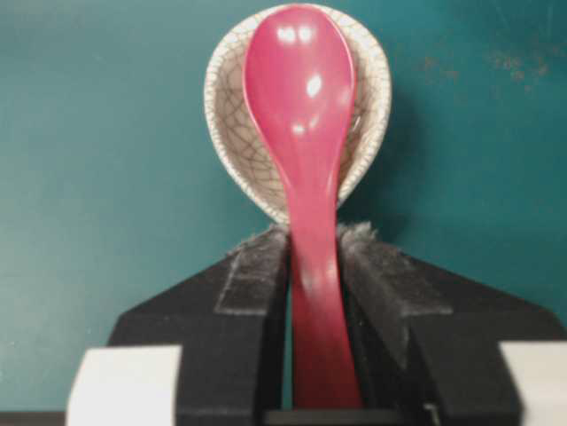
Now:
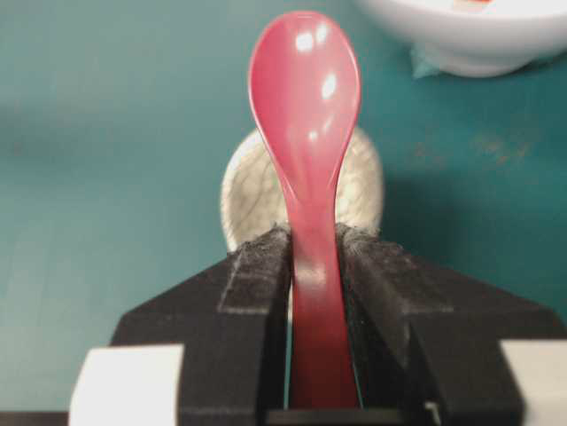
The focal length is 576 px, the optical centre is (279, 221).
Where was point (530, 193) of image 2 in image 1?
[550, 114]
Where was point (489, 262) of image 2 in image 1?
[502, 188]
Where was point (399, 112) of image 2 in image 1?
[404, 19]
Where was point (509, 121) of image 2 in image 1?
[529, 34]
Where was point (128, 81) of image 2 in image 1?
out of view
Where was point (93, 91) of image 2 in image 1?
out of view
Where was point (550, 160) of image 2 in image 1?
out of view
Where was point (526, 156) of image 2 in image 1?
[547, 74]
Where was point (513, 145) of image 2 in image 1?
[532, 61]
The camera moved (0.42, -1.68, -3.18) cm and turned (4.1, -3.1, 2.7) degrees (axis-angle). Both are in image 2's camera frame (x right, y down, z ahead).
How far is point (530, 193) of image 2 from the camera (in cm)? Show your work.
In image 1: (550, 114)
Lens distortion: small
With the camera's turn undone = (550, 114) rotated by (-4.1, 3.1, -2.7) degrees = (581, 140)
Shift in y = 140 − 193 = -53 px
Pixels from centre = 140 − 221 = -81 px
Depth = (focal length × move down − pixels from centre × move ahead) / shift = (576 × (-1.68) − (-81) × (-3.18)) / (-53) = (-967.68 − 257.58) / (-53) = -1225.26 / (-53) = 23.1 cm
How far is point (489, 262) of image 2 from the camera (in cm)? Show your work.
In image 1: (502, 188)
Lens distortion: small
With the camera's turn undone = (502, 188) rotated by (-4.1, 3.1, -2.7) degrees = (537, 218)
Shift in x = 537 − 489 = 48 px
Pixels from centre = 537 − 279 = 258 px
Depth = (focal length × move right − pixels from centre × move ahead) / shift = (576 × 0.42 − 258 × (-3.18)) / 48 = (241.92 − (-820.44)) / 48 = 1062.36 / 48 = 22.1 cm
